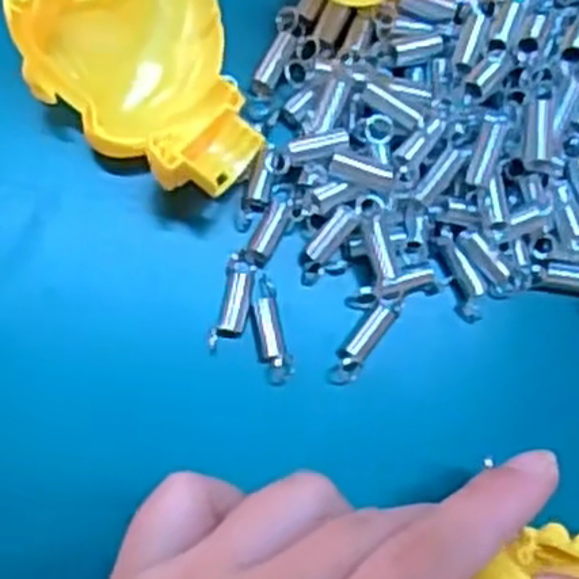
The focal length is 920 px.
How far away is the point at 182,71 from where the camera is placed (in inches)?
9.89

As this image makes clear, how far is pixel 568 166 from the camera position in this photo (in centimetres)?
25.4

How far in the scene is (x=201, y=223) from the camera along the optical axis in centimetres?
27.2

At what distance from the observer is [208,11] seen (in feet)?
0.826

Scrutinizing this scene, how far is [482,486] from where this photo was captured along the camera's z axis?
21.4 cm

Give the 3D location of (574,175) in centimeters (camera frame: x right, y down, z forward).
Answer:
(7.5, -2.9, 25.4)

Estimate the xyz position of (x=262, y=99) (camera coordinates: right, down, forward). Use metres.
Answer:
(-0.008, -0.050, 0.258)

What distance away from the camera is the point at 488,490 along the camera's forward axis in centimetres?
21.3

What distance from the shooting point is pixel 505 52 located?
0.823 ft

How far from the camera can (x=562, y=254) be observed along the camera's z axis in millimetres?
255

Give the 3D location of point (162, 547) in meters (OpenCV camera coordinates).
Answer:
(-0.031, 0.063, 0.219)

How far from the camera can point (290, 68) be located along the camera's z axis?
10.07 inches
